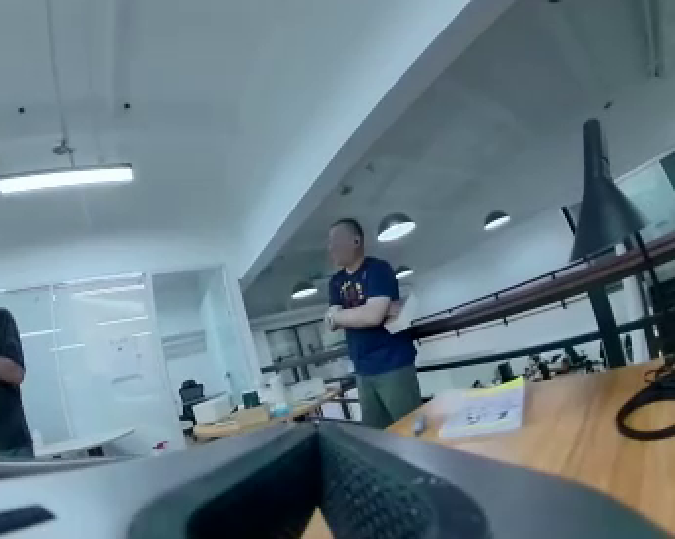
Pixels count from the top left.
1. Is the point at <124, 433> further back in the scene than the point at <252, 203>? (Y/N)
N
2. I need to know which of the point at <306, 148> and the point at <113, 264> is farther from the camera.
the point at <113, 264>
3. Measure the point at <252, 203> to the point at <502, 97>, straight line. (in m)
About 3.65m.
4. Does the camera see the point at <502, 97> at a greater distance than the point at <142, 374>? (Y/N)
Y
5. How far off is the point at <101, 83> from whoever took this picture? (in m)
2.01m or so.
